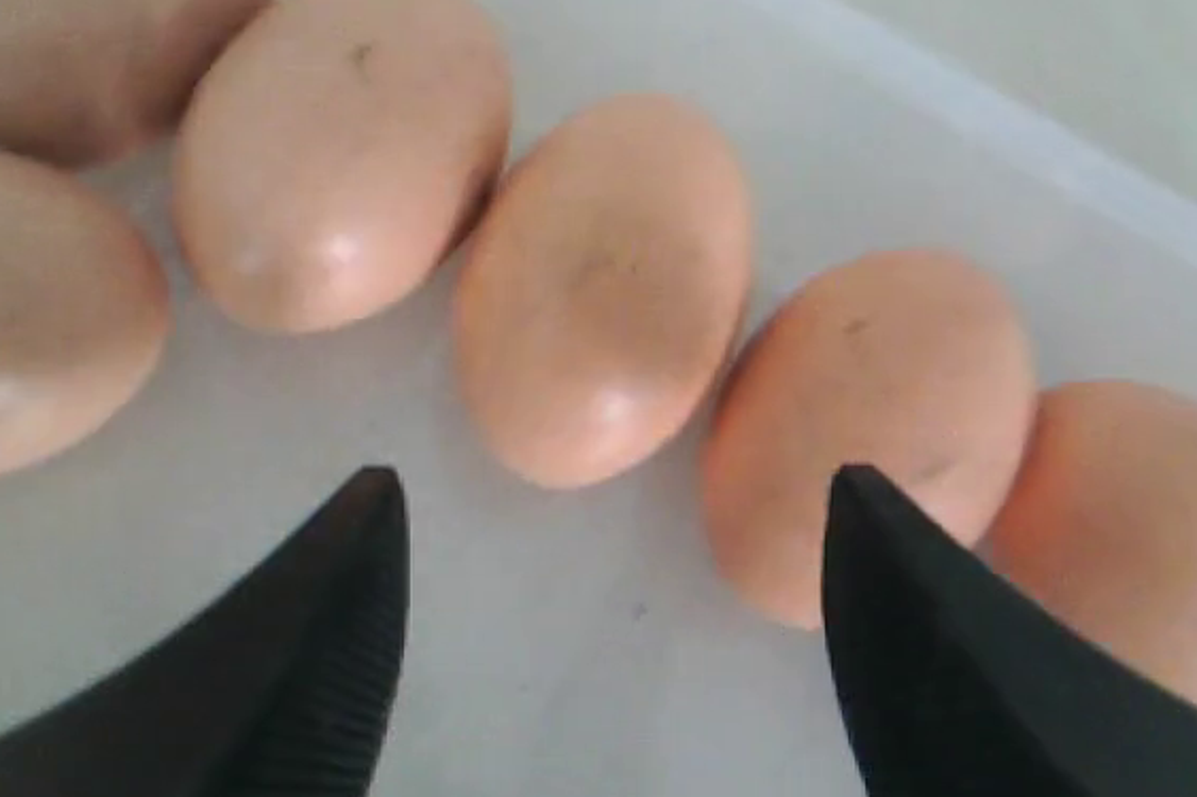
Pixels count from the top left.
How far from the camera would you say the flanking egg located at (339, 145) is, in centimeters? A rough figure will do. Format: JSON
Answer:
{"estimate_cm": 14}
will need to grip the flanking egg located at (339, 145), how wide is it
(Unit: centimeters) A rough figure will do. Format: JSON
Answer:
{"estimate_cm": 5}
